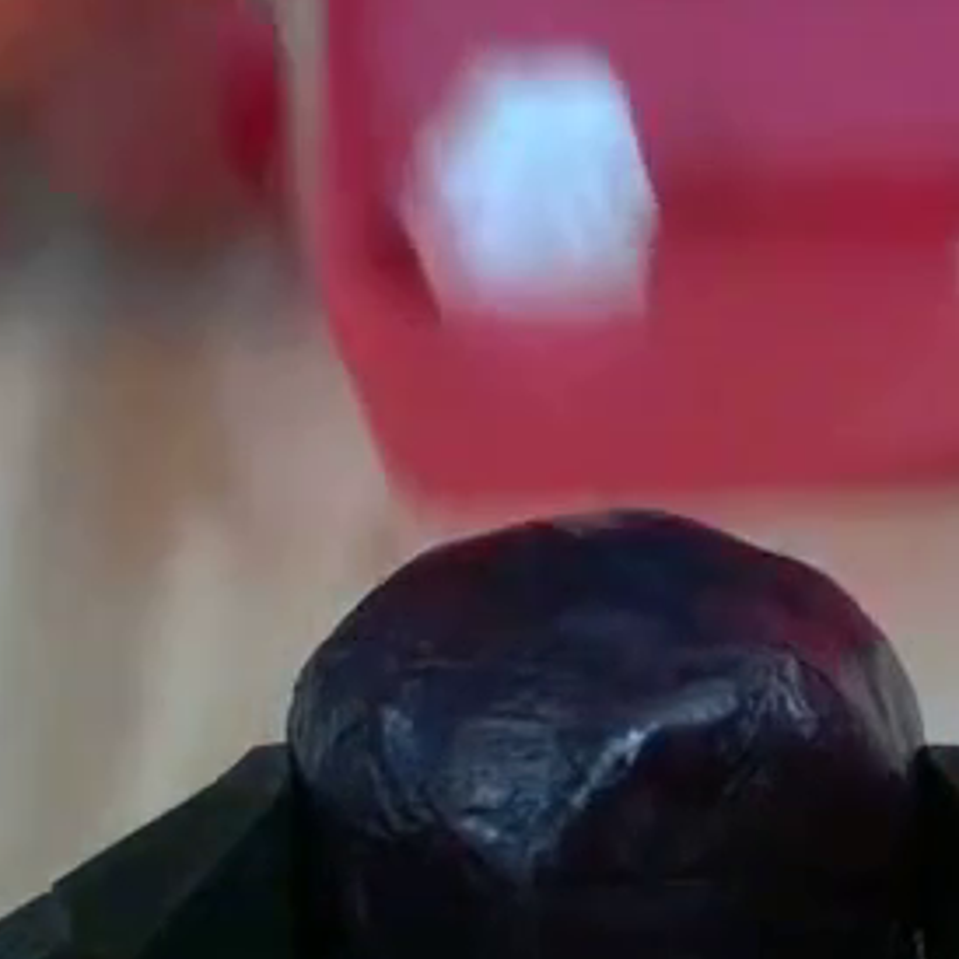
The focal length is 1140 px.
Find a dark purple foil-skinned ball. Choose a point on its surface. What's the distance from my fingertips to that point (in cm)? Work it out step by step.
Where the fingertips would meet: at (613, 809), depth ≈ 11.0 cm
Dark purple foil-skinned ball: at (610, 733), depth ≈ 8.7 cm
Forward = object depth − fingertip depth = 8.7 − 11.0 = -2.3 cm
Right of the fingertips ≈ -0.2 cm
Down from the fingertips ≈ -1.0 cm
Distance = √(forward² + right² + down²) = √((-2.3)² + (-0.2)² + (-1.0)²) = 2.5 cm
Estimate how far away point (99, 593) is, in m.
0.23
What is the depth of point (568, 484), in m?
0.23
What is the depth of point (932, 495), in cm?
24.3
